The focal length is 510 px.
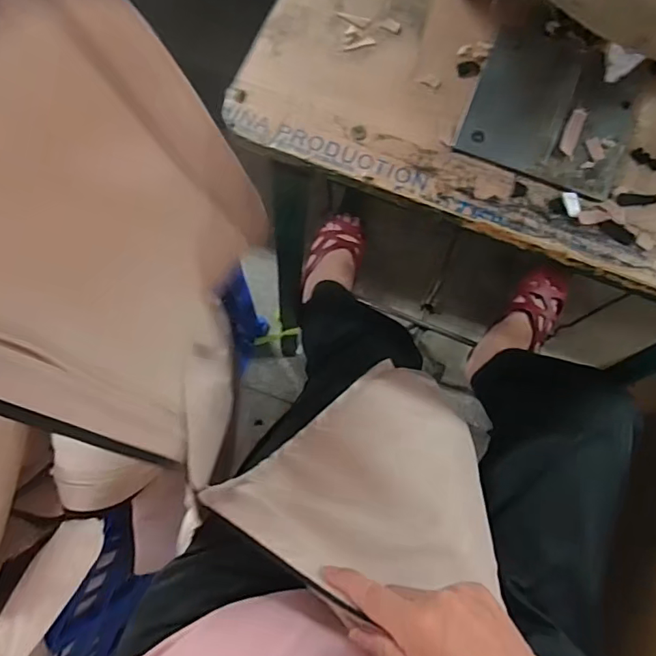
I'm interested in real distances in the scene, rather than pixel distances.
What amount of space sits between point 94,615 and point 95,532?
256 millimetres

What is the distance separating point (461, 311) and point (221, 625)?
812 millimetres

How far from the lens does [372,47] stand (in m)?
0.404

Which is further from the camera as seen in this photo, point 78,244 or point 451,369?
point 451,369

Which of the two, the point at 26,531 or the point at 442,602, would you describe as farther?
the point at 26,531

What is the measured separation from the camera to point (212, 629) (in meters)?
0.398

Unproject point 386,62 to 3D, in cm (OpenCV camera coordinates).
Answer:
(4.7, -21.1, 40.0)

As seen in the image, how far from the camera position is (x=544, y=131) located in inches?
15.07

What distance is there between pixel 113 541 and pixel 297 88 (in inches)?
24.81

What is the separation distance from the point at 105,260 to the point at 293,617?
0.317 metres

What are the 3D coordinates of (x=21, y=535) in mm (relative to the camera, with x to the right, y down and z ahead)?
(-351, 237, 601)

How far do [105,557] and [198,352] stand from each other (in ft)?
1.243

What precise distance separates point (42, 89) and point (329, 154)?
0.195 meters

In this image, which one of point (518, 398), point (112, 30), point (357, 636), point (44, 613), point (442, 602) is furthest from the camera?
point (518, 398)

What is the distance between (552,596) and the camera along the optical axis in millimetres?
443

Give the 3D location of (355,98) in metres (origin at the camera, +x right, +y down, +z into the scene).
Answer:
(0.021, -0.179, 0.394)

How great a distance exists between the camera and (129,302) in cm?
45.1

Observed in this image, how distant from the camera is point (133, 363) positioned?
1.519 ft

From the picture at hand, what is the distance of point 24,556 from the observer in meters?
0.579

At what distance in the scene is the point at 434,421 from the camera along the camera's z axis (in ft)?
1.567

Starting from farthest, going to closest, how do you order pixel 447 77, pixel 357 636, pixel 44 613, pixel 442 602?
pixel 44 613, pixel 447 77, pixel 357 636, pixel 442 602

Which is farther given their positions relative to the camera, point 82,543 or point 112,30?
point 82,543

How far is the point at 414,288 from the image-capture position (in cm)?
111.5
